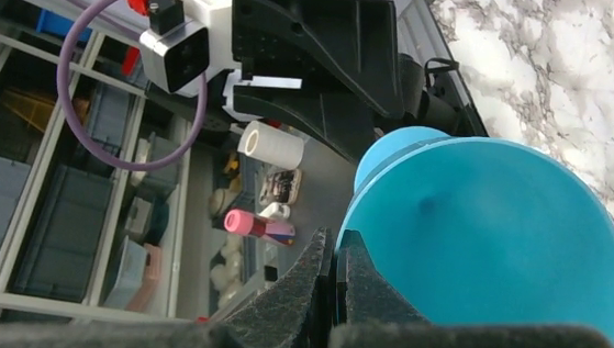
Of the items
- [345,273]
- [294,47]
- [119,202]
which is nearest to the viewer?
[345,273]

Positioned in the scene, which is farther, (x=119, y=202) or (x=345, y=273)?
(x=119, y=202)

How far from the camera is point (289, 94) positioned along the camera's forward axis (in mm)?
351

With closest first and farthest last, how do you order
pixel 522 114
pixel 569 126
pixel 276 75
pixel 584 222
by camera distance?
pixel 584 222 < pixel 276 75 < pixel 569 126 < pixel 522 114

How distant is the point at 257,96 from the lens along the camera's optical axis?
34.7cm

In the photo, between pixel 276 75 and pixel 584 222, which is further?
pixel 276 75

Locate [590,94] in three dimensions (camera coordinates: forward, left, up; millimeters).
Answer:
(460, -291, 82)

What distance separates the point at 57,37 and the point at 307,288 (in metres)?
2.778

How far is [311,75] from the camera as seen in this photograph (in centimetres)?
35.3

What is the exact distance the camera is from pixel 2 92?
2.407 metres

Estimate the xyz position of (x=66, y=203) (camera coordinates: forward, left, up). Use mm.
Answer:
(2148, 1018, -127)

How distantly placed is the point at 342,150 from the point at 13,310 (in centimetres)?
191.2

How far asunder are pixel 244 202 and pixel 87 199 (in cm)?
80.4

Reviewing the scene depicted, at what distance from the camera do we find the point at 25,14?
2436mm

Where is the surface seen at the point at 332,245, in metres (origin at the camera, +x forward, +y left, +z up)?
(0.128, -0.007, -0.019)

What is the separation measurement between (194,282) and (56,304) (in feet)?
2.634

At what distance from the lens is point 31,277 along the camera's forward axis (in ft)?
6.228

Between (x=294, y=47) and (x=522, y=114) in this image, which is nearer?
(x=294, y=47)

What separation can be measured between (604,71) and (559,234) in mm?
401

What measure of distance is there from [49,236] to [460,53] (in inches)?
74.45

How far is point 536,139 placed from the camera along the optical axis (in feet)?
1.649

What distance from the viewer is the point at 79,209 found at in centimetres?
216.3

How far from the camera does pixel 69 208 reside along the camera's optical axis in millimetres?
2142
